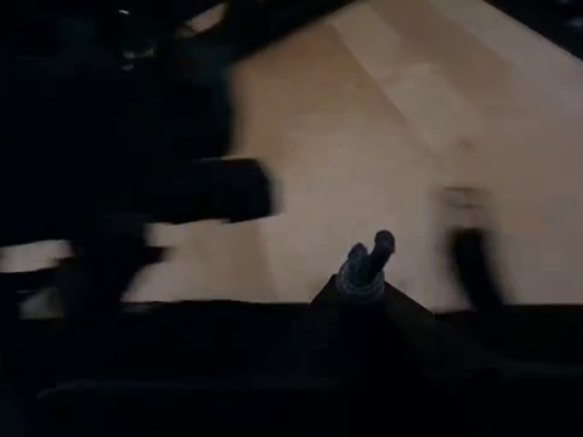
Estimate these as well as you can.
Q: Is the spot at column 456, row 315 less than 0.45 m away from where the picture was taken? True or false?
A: True.
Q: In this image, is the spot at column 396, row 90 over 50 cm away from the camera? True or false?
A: False.
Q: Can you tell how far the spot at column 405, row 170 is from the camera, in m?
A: The range from the camera to the spot at column 405, row 170 is 0.268 m.
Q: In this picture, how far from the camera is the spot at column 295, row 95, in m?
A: Relative to the camera, the spot at column 295, row 95 sits at a depth of 0.368 m.
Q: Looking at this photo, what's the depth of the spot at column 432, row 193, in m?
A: From the viewpoint of this photo, the spot at column 432, row 193 is 0.250 m away.
